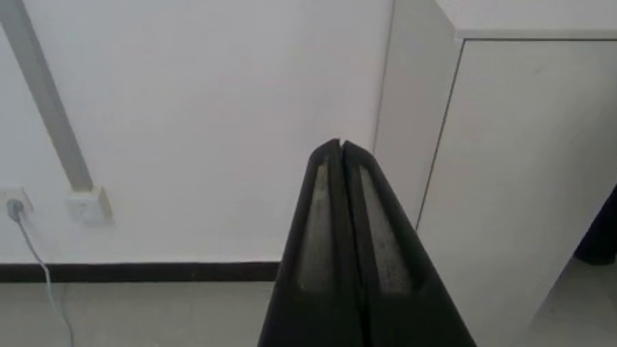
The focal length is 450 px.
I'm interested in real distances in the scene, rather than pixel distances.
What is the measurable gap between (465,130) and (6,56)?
692 mm

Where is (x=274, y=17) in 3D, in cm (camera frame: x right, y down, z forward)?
(-5.2, -23.5, 67.5)

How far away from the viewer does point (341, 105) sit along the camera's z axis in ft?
2.543

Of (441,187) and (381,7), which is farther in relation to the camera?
(381,7)

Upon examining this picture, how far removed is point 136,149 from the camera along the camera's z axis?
82.0 cm

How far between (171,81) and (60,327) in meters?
0.644

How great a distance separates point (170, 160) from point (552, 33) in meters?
0.653

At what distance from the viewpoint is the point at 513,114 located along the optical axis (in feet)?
1.524

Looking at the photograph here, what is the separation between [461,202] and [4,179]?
0.834m

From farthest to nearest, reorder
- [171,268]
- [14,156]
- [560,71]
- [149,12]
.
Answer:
1. [171,268]
2. [14,156]
3. [149,12]
4. [560,71]

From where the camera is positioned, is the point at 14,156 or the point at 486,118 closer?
the point at 486,118

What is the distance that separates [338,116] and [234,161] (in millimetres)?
215

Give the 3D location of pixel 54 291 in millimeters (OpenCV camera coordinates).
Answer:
(-600, 279, 1050)

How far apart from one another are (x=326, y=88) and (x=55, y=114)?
0.458 meters

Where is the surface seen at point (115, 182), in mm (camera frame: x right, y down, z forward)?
(-375, 17, 870)

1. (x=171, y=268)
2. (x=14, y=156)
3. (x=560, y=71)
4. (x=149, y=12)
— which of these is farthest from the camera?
(x=171, y=268)

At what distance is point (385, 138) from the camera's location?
28.44 inches

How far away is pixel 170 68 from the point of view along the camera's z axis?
72.1cm

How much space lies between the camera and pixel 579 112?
0.472m

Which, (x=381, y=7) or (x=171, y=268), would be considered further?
(x=171, y=268)

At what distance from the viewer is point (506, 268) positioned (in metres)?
0.655

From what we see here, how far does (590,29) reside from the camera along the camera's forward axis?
1.345ft

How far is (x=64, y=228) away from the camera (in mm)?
949
